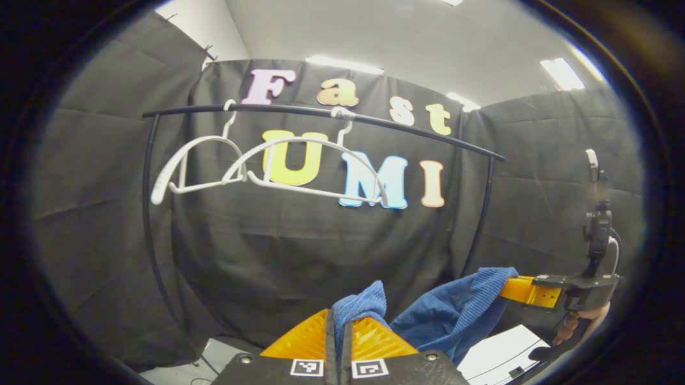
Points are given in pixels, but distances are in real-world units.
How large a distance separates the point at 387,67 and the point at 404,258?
1.305 m

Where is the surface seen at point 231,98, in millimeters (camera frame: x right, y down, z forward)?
(-595, -606, 900)

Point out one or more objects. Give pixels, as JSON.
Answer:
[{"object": "black curved rail", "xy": [319, 114]}, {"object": "blue ribbed garment", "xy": [448, 307]}]

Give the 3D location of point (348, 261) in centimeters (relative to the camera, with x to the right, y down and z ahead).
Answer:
(3.6, 40.3, 99.6)

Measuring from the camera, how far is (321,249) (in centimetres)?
96.1

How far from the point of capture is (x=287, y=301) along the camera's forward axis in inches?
37.11

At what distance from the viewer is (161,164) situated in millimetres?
715

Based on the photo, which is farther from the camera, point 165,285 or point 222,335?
point 222,335

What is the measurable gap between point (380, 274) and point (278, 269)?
1.811 ft

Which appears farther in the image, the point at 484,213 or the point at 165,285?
the point at 484,213

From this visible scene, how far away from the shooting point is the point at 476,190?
1018 mm

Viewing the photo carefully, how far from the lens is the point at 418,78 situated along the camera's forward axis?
3.537 ft

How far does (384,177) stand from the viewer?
97.9 centimetres

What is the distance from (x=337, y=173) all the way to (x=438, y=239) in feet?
2.379

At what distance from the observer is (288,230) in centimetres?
92.4

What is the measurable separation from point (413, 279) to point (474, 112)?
4.214 feet

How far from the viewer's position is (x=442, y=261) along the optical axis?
3.599ft
